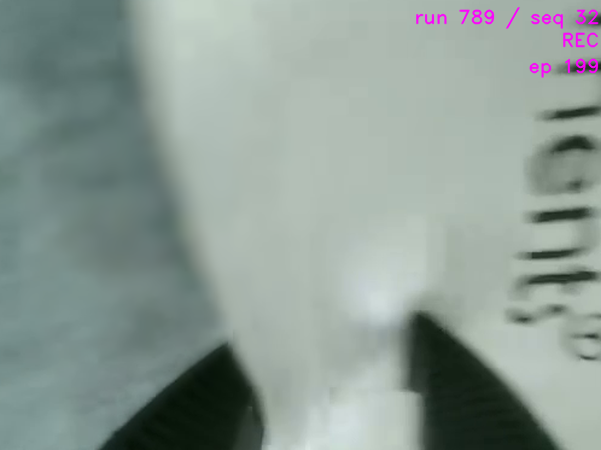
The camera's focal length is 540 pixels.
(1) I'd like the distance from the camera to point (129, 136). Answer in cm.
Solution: The estimated depth of point (129, 136) from the camera is 8.9 cm.
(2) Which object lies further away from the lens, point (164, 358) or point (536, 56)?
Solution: Comparing how far point (164, 358) and point (536, 56) are from the camera, the farther is point (164, 358).
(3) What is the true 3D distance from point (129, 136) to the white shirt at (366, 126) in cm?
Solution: The Euclidean distance from point (129, 136) to the white shirt at (366, 126) measures 4.0 cm.
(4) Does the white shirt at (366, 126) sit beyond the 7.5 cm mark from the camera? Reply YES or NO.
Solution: YES
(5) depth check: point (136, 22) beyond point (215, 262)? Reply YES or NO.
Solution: NO
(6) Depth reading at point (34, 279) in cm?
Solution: In this image, the depth of point (34, 279) is roughly 10.2 cm.
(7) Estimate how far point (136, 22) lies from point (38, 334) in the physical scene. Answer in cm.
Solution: The estimated distance from point (136, 22) to point (38, 334) is 6.3 cm.
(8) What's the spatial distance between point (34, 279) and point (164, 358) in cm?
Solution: Measured in 3D, the distance from point (34, 279) to point (164, 358) is 2.9 cm.
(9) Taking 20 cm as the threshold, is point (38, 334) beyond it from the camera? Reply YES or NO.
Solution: NO
